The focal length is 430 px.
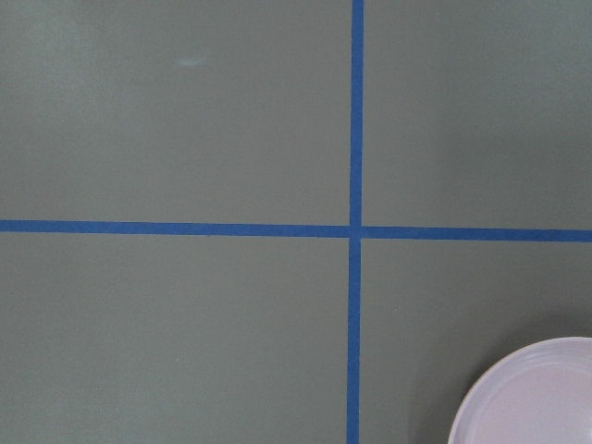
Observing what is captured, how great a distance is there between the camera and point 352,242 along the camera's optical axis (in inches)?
14.13

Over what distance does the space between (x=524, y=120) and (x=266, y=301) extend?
262 millimetres

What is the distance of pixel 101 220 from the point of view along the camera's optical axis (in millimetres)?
363

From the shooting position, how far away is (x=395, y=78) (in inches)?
14.22

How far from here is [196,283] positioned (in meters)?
0.361

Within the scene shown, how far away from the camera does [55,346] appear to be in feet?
1.188

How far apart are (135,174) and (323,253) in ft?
0.566

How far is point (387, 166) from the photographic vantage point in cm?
36.0

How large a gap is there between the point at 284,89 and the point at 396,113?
96 mm

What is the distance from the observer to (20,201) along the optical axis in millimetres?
365

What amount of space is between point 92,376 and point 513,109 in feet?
1.373

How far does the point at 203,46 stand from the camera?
36.5 cm

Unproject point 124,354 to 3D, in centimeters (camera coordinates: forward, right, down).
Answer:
(36.1, -14.4, 11.0)

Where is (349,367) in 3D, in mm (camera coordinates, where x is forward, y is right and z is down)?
(356, 44, 119)

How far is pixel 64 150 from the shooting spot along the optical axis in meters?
0.365

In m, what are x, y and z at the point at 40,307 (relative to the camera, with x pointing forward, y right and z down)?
(0.363, -0.217, 0.071)

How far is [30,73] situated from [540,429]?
0.520 metres

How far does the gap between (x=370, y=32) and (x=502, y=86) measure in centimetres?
12.0
